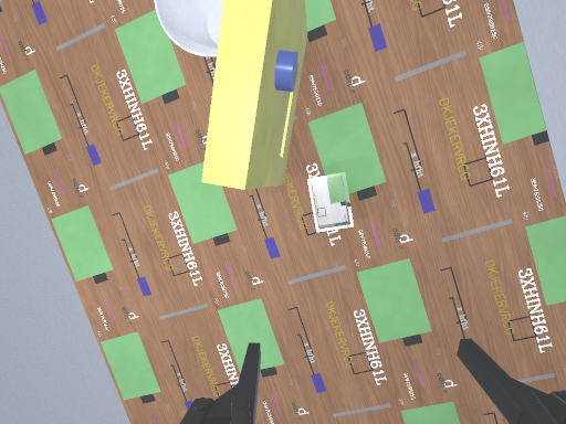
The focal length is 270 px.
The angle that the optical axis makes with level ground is 80 deg.
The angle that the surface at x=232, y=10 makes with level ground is 0 deg.
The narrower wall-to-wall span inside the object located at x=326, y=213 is 4.2 cm.
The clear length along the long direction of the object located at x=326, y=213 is 6.5 cm.
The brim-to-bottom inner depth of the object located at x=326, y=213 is 2.6 cm.
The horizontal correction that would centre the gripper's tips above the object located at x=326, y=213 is 5.7 cm.
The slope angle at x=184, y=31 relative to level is 60 deg.
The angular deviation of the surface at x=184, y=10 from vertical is 32 deg.
